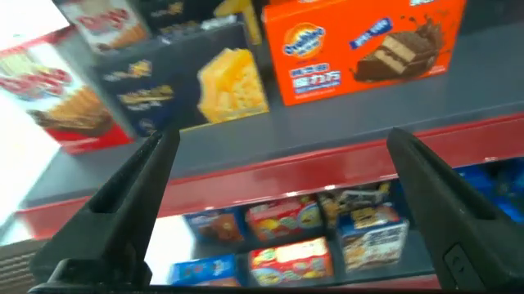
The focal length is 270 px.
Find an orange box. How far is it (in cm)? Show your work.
Location: (352, 46)
Edge pixels: (272, 56), (460, 18)
Apparent size = √((460 − 272)² + (56 − 18)²) = 192 px
True size ≈ 17.5 cm
Depth = focal length × true size ÷ apparent size = 270 × 17.5 ÷ 192 = 24.6 cm
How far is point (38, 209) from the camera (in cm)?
30.6
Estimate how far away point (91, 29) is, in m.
0.406
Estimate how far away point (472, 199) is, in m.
0.082
